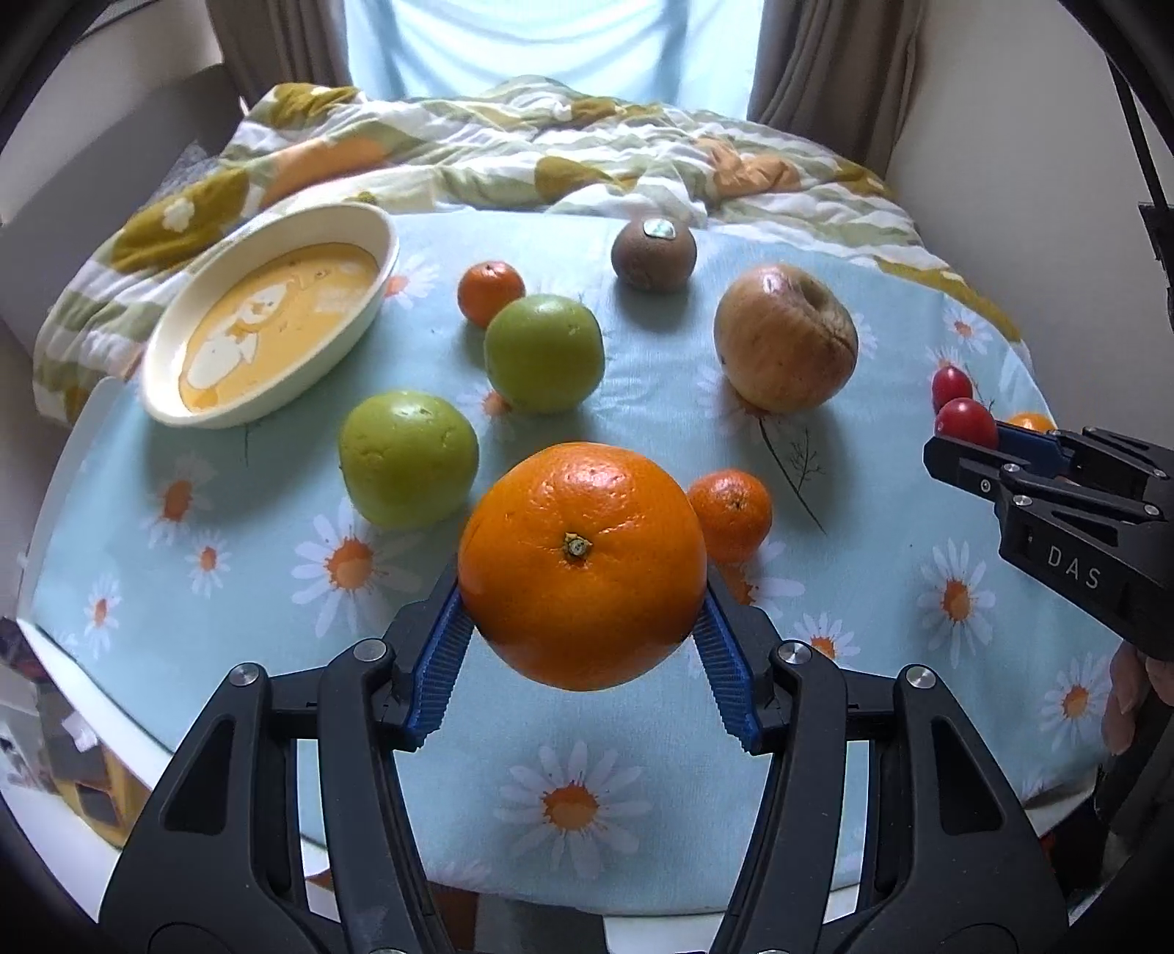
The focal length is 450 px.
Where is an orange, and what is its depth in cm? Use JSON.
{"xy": [580, 555], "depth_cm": 8.4}
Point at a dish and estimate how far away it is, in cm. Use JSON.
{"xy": [287, 299], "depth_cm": 24.9}
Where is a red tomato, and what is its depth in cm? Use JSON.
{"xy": [963, 419], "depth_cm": 14.0}
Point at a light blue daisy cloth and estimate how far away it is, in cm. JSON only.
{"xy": [202, 551], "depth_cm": 16.6}
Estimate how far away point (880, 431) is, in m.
0.213
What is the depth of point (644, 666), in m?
0.089
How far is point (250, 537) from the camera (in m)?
0.173
